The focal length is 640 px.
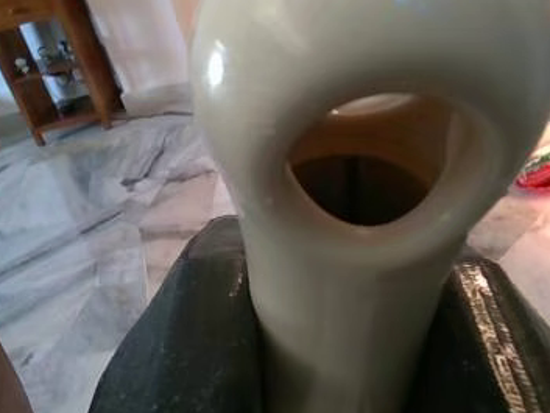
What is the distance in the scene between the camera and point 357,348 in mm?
67

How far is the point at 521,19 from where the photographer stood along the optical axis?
0.067 meters

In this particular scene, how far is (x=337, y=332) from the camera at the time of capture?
0.066 m

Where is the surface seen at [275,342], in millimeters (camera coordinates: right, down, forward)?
(0, 15, 70)

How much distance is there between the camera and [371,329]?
65 millimetres

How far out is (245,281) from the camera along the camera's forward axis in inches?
2.74

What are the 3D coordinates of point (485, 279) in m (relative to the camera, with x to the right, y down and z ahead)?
(0.026, 0.009, 0.078)

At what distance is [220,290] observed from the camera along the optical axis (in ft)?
0.226

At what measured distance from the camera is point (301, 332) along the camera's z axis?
0.222 feet

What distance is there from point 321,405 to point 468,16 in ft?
0.153

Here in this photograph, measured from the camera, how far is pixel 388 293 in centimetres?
6.1

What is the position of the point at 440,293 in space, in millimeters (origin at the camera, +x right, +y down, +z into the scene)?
(18, 9, 69)

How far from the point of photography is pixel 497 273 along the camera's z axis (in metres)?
0.091
